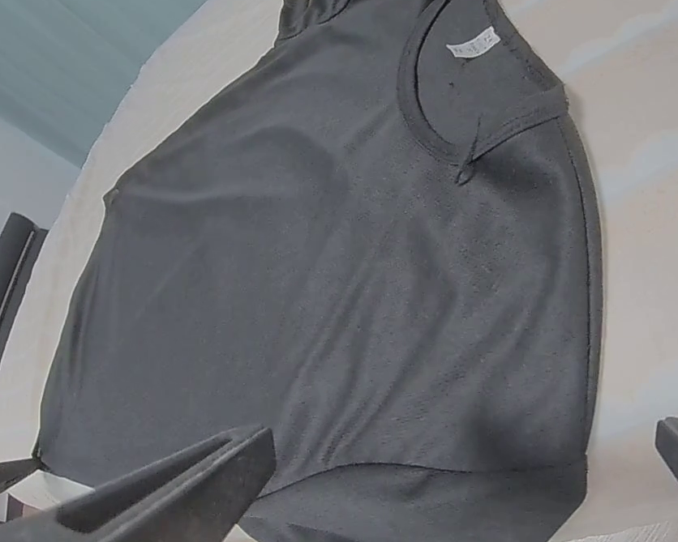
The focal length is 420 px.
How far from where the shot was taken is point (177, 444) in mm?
261

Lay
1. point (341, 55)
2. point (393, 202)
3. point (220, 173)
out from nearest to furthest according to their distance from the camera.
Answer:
point (393, 202), point (341, 55), point (220, 173)

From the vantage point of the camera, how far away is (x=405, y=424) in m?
0.152

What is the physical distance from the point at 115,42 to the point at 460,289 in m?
2.241

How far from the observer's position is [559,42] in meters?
0.175

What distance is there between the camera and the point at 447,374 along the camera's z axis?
147mm

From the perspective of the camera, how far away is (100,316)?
1.502 ft

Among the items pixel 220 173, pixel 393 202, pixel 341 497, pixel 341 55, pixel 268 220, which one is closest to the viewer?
pixel 341 497

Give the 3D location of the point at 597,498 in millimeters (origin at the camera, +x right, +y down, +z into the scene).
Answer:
(83, 82, 118)

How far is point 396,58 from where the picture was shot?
0.875 feet

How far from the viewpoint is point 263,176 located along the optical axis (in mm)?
314

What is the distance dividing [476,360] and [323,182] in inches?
6.13

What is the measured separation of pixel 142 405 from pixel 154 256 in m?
0.148

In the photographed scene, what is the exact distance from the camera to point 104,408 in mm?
362

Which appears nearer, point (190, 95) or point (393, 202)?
point (393, 202)

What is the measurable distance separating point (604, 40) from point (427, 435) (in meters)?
0.196

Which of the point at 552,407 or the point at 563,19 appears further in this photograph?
the point at 563,19

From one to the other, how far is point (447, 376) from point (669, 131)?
4.97 inches

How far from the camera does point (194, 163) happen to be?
43.9cm

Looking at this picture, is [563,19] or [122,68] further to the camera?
[122,68]

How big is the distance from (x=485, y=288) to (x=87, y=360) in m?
0.440

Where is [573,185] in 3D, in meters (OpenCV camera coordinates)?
(0.085, -0.031, 0.136)

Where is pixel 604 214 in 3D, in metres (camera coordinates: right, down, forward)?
(0.095, -0.019, 0.130)
